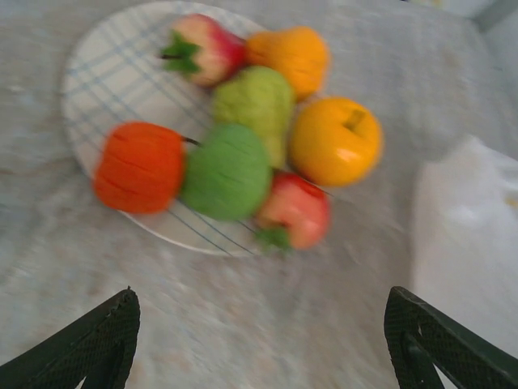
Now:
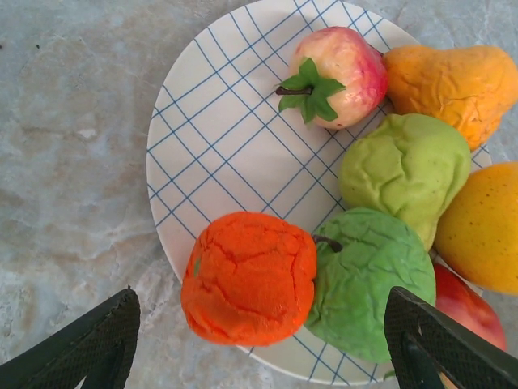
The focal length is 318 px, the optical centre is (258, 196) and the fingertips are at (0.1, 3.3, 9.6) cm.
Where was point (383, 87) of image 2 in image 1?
[236, 54]
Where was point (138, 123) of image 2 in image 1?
[58, 83]
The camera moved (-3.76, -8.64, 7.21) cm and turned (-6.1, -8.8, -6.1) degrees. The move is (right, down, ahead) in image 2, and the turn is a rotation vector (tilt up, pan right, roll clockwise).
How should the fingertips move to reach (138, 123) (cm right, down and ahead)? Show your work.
Match in image 1: (58, 83)
Lens distortion: small
Corrected for the turn = (58, 83) rotated by (6.1, 8.8, 6.1) degrees = (127, 36)
Parallax in y = 36 - 123 = -87 px
Pixels from centre = 36 - 196 = -160 px
Depth = (focal length * move down - pixels from centre * move ahead) / parallax = (318 * (-8.64) - (-160) * 7.21) / (-87) = (-2747.52 - (-1153.6)) / (-87) = -1593.92 / (-87) = 18.3 cm
Right of the camera = (x - centre x) * depth / focal length = (138 - 258) * 18.3 / 318 = -6.9 cm
Down from the camera = (y - centre y) * depth / focal length = (123 - 196) * 18.3 / 318 = -4.2 cm
From the fingertips = (right, down, depth) - fingertips = (-6.9, -4.2, 18.3) - (0.1, 3.3, 9.6) = (-7.0, -7.5, 8.7) cm
Would the fingertips close on that exact spot? no
